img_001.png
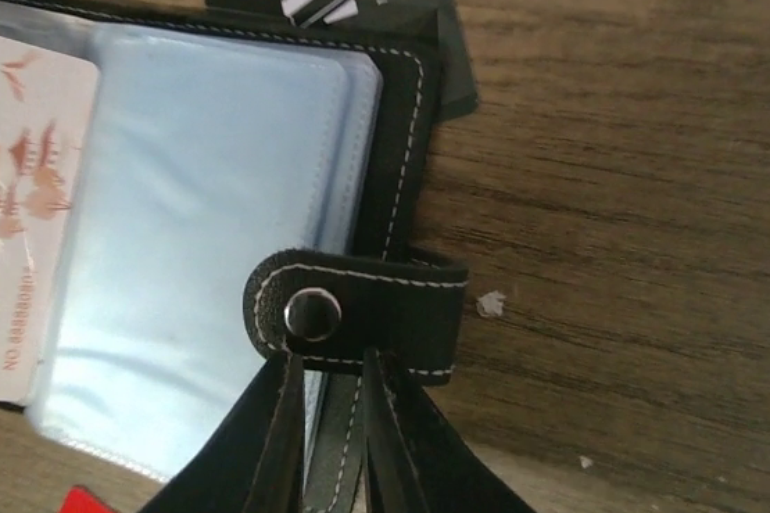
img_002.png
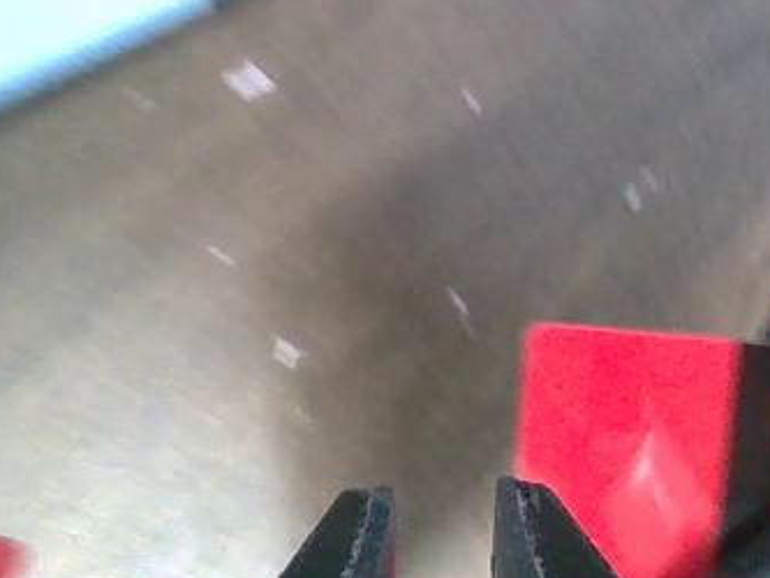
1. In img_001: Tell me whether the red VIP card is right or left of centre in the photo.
left
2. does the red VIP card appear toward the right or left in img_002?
right
